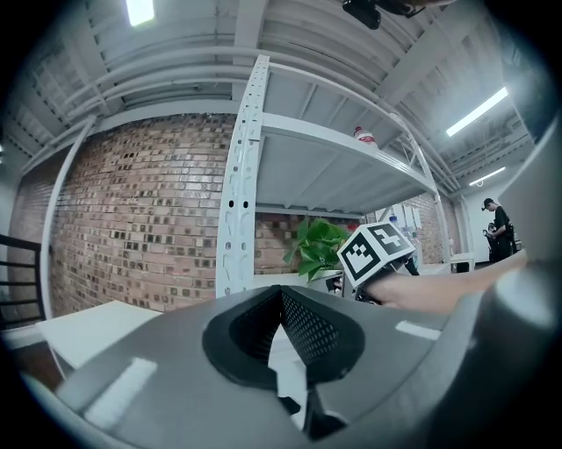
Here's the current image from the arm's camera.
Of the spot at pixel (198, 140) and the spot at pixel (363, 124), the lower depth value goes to the spot at pixel (363, 124).
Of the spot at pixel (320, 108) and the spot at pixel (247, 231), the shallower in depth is the spot at pixel (247, 231).
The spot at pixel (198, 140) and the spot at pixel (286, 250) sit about 42.5 inches from each other.
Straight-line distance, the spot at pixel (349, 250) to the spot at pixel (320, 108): 30.0 inches.
